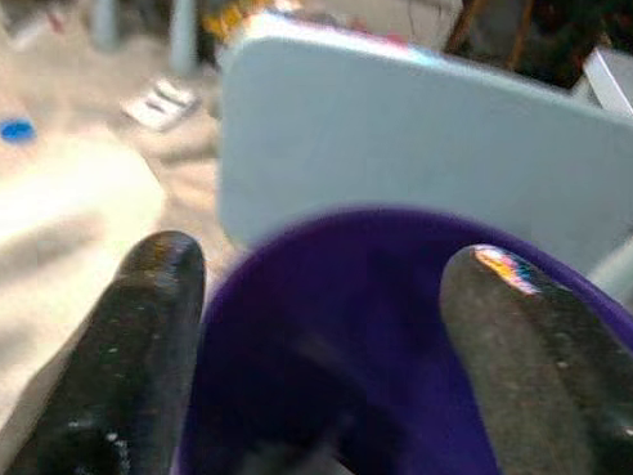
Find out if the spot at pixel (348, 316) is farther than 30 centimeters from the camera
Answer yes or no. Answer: yes
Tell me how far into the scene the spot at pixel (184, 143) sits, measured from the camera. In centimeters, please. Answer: 121.1 centimeters
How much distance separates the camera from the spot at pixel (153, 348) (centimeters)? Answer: 6.5 centimeters
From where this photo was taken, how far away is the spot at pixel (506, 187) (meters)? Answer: 0.437 meters
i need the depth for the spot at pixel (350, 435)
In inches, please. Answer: 18.4 inches
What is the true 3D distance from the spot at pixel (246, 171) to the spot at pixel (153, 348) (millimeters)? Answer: 364 millimeters
